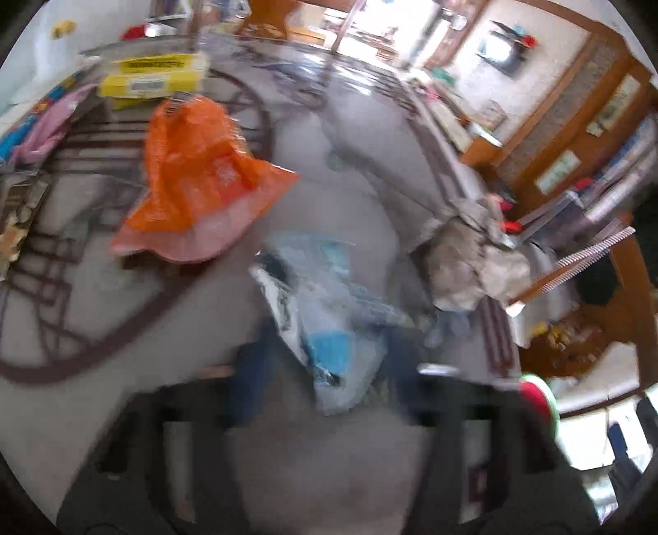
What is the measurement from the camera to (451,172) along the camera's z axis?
0.966 feet

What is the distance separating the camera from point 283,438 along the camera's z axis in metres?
0.105

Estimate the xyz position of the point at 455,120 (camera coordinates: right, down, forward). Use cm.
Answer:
(134.9, -146.1, 214.6)

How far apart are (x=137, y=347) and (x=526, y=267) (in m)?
0.253

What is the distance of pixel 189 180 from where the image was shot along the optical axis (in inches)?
4.78

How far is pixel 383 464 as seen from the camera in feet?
0.360

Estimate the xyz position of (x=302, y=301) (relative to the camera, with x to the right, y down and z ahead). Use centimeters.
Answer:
(-1.1, 1.8, 10.5)

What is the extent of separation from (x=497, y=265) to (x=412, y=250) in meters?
0.070

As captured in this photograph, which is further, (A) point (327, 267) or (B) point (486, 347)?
(B) point (486, 347)

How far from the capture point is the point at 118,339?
9.8cm

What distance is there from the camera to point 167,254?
0.120 meters

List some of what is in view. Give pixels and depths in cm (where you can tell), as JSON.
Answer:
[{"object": "pink wrapper", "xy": [49, 124]}, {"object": "red bucket", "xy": [539, 395]}, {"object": "grey patterned tablecloth", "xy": [206, 313], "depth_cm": 12.4}, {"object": "crumpled blue-and-white plastic wrapper", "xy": [329, 317], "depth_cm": 10.5}, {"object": "orange plastic bag", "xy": [193, 181], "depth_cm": 12.3}]

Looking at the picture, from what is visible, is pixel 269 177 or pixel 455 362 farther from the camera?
pixel 455 362

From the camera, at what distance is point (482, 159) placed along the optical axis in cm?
206.5

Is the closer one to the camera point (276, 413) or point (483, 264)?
point (276, 413)

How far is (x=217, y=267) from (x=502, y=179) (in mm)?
2573

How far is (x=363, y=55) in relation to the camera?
3144mm

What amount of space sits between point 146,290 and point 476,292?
21.5 centimetres
